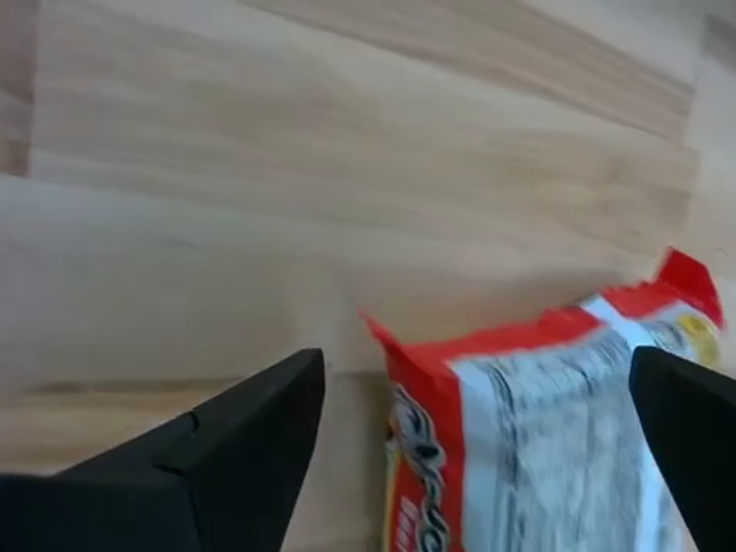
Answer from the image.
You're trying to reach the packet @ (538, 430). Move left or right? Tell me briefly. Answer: Horizontally, the packet @ (538, 430) is offset from the gripper to the right.
